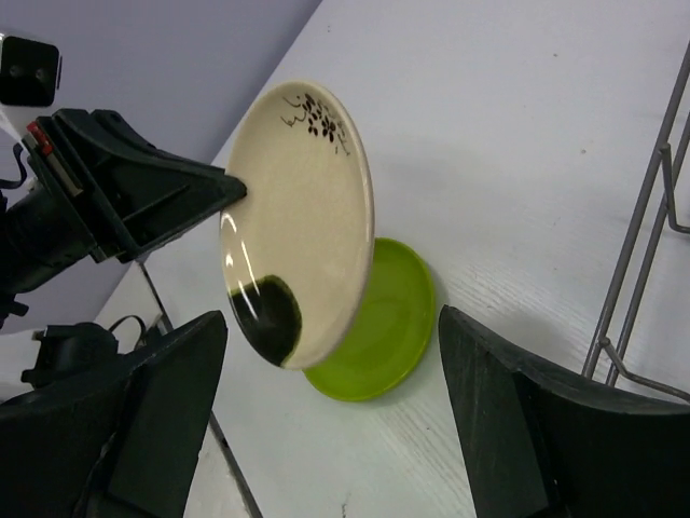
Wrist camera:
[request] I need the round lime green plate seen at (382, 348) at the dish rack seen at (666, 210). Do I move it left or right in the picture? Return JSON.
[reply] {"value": "right"}
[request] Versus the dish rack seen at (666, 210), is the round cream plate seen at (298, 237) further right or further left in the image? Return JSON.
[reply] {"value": "left"}
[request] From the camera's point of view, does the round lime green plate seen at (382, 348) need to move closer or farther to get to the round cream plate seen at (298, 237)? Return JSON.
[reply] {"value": "closer"}
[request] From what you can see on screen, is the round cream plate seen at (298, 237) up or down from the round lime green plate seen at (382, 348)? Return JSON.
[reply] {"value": "up"}
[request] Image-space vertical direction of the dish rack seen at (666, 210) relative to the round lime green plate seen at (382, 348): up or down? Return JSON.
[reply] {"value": "up"}
